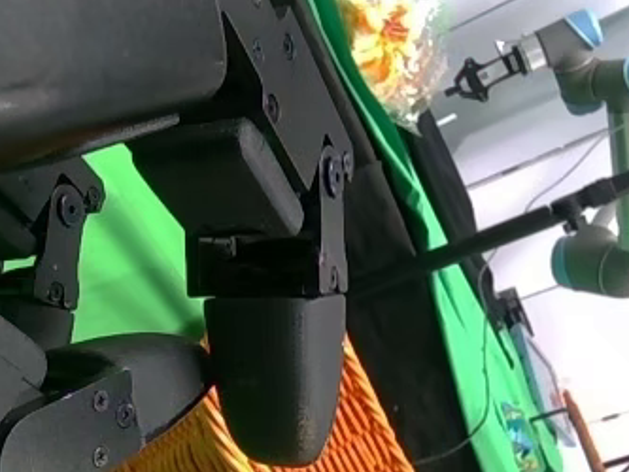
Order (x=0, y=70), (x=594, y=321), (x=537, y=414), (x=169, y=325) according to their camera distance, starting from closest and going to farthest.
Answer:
(x=0, y=70), (x=169, y=325), (x=537, y=414), (x=594, y=321)

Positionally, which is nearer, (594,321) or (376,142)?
(376,142)

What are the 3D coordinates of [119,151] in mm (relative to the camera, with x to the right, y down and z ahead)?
(-120, -52, 456)

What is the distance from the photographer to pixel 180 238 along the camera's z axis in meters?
0.48

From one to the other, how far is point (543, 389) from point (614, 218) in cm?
42.1

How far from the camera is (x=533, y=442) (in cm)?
112.4

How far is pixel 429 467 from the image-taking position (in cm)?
95.5

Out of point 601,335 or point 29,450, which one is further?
point 601,335

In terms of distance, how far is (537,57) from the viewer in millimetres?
1465

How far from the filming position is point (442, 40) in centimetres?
99.6

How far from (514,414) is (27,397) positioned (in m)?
1.10

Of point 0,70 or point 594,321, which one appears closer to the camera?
point 0,70

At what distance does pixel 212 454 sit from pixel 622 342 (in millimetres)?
2064

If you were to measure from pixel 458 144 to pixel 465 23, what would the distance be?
0.35m

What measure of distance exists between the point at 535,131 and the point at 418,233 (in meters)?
1.14

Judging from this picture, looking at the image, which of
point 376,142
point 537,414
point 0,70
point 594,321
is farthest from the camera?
point 594,321

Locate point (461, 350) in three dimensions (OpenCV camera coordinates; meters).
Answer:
(0.187, 0.147, 0.963)

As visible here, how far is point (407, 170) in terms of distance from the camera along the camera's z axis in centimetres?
93.8

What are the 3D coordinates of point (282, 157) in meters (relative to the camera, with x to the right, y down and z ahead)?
(-0.005, -0.012, 0.120)

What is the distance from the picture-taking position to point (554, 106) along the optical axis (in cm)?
194.7

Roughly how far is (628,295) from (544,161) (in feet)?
1.73

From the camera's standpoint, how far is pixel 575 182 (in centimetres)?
200.1

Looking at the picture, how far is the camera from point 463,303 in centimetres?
104.1
